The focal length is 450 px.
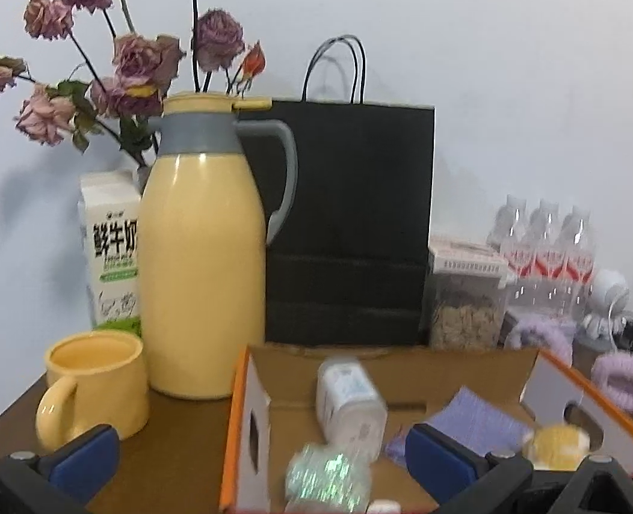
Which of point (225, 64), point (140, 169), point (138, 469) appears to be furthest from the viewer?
point (140, 169)

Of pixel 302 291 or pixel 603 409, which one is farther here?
pixel 302 291

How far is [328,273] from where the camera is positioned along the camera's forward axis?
0.57 metres

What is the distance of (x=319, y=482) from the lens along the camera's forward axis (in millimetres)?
267

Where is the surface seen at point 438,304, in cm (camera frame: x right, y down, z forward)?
(16.1, 5.9, 57.3)

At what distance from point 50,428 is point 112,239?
268 mm

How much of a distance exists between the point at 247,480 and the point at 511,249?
0.53 m

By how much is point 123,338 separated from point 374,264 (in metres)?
0.32

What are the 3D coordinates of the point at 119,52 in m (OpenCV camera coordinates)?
(-0.201, -0.227, 0.414)

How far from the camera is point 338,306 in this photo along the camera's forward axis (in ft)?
1.90

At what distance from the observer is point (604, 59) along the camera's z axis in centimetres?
61.2

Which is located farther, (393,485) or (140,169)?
(140,169)

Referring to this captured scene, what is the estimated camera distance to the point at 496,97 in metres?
0.63

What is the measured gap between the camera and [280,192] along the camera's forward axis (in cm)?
56.3

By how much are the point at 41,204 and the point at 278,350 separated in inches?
20.65

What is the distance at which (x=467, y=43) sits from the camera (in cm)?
61.5

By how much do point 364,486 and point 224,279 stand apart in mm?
240

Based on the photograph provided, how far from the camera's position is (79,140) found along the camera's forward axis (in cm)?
47.6

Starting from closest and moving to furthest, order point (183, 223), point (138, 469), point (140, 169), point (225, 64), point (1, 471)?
point (1, 471)
point (138, 469)
point (183, 223)
point (225, 64)
point (140, 169)

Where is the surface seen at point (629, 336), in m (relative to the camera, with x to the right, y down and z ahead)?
(0.563, 0.116, 0.649)

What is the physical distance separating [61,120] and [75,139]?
0.04 metres

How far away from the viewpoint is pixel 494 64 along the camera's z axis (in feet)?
2.04

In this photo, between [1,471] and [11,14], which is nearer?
[1,471]
